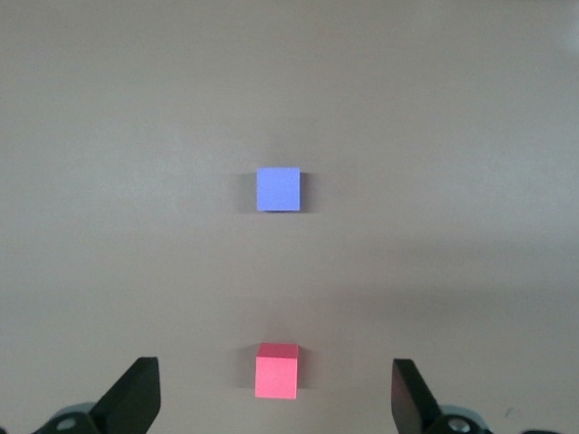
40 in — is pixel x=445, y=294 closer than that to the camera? yes
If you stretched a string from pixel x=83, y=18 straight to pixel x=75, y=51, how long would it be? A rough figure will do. approximately 2 in
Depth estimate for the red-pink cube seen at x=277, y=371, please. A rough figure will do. approximately 23 in
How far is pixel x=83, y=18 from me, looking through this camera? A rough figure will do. approximately 25 in
